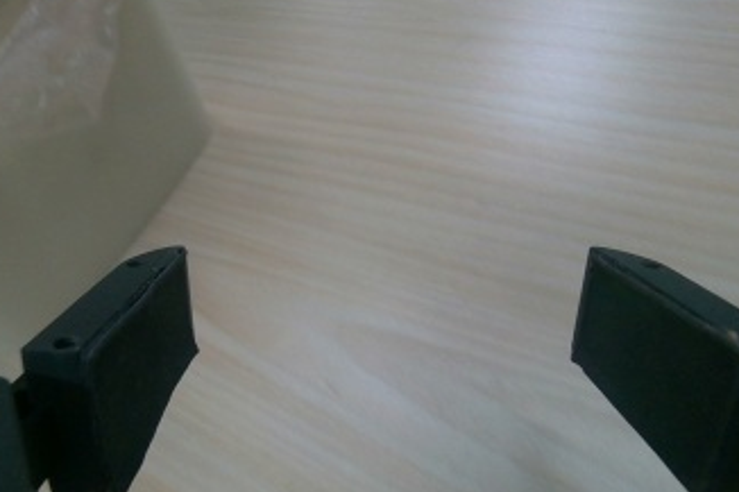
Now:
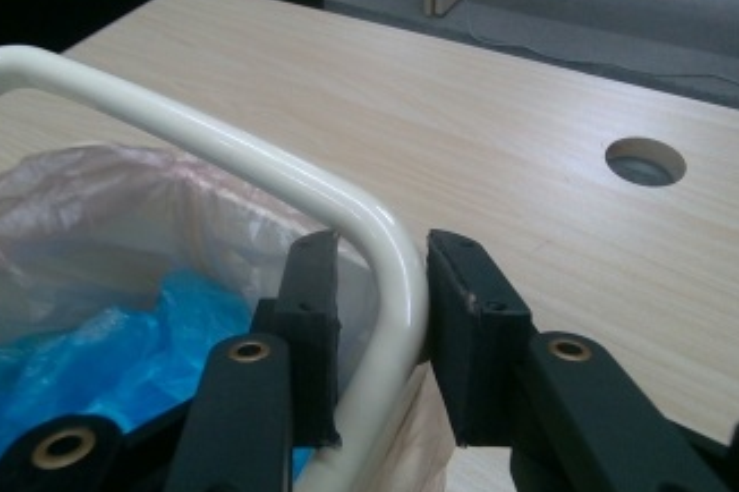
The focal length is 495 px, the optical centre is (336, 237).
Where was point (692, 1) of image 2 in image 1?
out of view
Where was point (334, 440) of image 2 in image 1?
on the gripper
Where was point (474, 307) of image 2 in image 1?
on the gripper
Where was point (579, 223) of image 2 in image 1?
[503, 12]
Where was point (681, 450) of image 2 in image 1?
on the gripper
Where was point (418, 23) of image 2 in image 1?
out of view
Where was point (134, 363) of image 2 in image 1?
out of view
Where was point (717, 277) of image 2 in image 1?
[679, 29]
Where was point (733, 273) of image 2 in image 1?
[697, 21]
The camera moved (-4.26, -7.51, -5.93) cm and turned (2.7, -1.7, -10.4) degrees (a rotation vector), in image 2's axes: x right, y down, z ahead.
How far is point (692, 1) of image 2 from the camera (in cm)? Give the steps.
In image 1: out of view, so can't triangulate
Estimated depth ≈ 162.1 cm
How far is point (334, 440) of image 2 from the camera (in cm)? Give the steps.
In image 1: it moves with the camera, so can't triangulate
Estimated depth ≈ 7.7 cm
